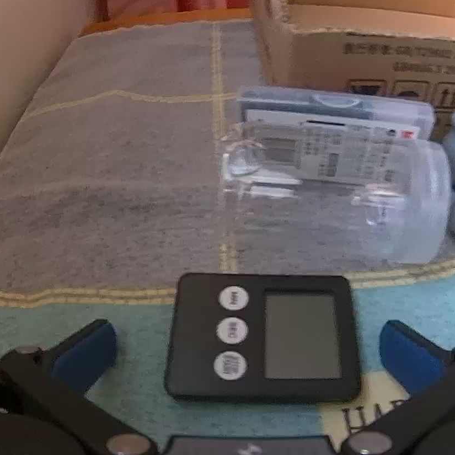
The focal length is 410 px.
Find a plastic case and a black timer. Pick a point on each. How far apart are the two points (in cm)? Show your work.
Plastic case: pixel (304, 205), depth ≈ 17.8 cm
Black timer: pixel (249, 337), depth ≈ 14.4 cm
Offset across the image ≈ 5.5 cm
Depth offset = 17.8 - 14.4 = 3.4 cm
Distance = √(offset across the image² + depth offset²) = √(5.5² + 3.4²) = 6.5 cm
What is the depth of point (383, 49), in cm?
16.7
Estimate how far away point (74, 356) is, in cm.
10.7
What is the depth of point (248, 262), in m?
0.176
